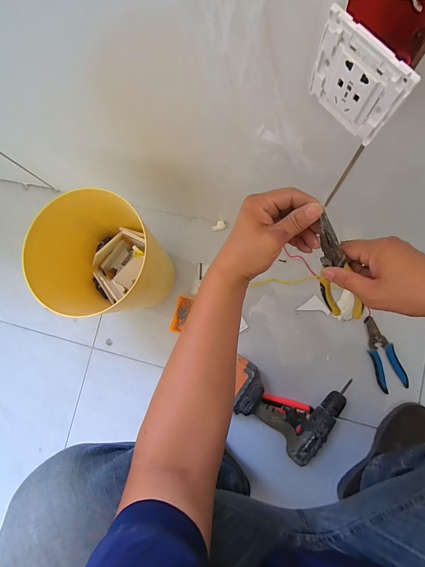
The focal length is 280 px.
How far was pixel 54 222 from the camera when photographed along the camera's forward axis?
527 millimetres

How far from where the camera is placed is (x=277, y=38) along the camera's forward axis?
0.244 meters

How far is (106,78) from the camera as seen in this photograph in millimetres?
607

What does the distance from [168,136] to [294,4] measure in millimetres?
492

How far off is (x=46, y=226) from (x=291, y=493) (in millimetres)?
744

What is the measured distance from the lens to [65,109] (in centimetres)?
64.7

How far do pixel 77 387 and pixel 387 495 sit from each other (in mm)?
708

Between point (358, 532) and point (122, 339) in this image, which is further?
point (122, 339)

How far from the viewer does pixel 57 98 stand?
24.41 inches

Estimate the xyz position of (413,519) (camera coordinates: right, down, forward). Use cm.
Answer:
(24.7, 28.9, 34.2)

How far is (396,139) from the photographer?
55.8cm

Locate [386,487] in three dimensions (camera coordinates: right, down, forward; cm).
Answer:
(25.1, 29.5, 40.4)

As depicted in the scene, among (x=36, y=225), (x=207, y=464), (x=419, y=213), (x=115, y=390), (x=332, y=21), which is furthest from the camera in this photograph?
(x=115, y=390)

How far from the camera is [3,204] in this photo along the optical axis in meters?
0.876

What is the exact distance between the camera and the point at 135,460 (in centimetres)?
28.8

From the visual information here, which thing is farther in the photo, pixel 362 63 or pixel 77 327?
pixel 77 327

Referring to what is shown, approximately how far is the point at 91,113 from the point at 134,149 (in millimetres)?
120

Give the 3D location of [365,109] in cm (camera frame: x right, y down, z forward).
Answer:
(13.2, -14.9, 24.0)

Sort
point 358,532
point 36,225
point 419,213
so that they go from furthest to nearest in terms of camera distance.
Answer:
point 419,213 → point 36,225 → point 358,532

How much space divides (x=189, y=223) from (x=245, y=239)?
18.87 inches

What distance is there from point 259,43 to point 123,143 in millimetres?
532

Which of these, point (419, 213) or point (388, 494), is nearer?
point (388, 494)

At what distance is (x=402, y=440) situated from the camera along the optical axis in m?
0.574
